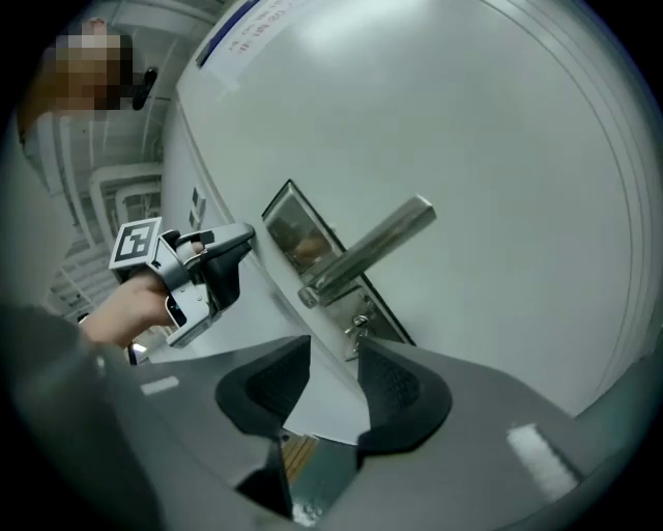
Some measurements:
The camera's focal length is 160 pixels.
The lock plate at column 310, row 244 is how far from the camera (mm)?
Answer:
179
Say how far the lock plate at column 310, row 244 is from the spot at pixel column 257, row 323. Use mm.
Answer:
409
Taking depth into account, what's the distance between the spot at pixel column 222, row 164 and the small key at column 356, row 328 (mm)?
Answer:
339
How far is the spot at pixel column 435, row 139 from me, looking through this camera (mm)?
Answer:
106
